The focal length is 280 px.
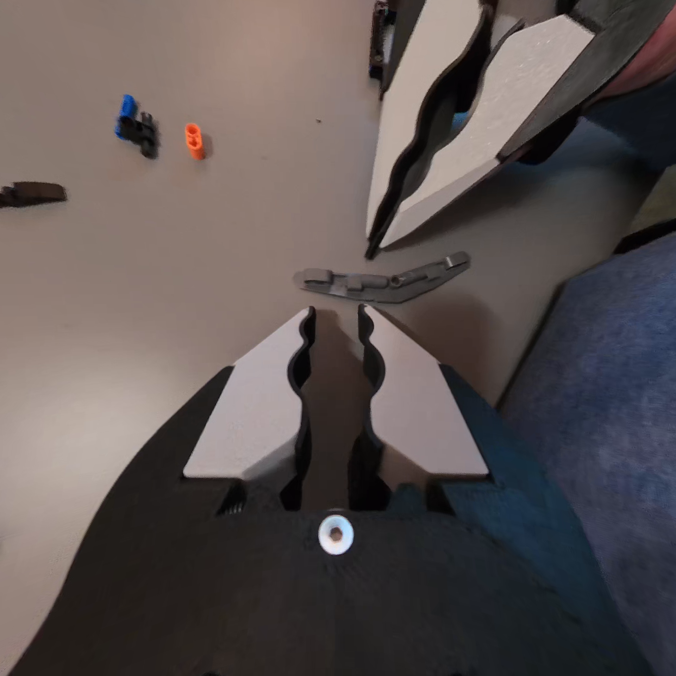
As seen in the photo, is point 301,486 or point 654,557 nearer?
point 654,557

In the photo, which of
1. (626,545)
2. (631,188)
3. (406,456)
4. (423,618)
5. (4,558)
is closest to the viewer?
(423,618)

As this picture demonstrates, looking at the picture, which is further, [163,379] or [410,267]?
[410,267]

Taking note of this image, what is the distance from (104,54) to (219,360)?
0.182m

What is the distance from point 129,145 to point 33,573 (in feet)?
0.675

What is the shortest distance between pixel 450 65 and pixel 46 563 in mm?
266

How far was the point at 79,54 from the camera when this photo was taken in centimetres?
15.4

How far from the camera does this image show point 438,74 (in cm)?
11.7

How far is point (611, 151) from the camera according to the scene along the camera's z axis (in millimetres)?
217

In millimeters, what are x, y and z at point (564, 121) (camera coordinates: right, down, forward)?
(93, -89, 116)

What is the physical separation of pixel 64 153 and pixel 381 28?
0.206 metres

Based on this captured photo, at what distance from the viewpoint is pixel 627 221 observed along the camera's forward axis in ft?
0.695

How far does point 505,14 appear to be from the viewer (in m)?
0.116

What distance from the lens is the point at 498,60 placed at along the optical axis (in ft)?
0.354

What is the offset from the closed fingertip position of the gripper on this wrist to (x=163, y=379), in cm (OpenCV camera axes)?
(-8.6, 3.6, -1.3)

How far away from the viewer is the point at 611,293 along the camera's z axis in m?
0.143

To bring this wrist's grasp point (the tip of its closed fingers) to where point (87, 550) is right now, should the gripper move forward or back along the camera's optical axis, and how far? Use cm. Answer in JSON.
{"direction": "back", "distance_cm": 10.1}

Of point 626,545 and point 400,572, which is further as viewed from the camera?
point 626,545

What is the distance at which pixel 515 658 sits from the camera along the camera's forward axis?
0.037 meters

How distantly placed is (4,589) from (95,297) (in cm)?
12.6

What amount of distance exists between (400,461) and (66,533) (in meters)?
0.154

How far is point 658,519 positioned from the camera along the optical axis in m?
0.086

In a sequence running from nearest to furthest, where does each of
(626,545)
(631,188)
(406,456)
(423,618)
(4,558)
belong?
(423,618) < (406,456) < (626,545) < (4,558) < (631,188)

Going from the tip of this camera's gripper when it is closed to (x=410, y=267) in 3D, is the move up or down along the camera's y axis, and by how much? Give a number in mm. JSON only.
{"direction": "up", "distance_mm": 27}

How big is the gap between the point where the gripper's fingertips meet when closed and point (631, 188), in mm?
252

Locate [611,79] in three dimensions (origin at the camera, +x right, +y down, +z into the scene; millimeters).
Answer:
(94, -89, 97)

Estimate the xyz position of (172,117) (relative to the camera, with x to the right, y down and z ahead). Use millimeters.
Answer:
(-93, -124, 159)
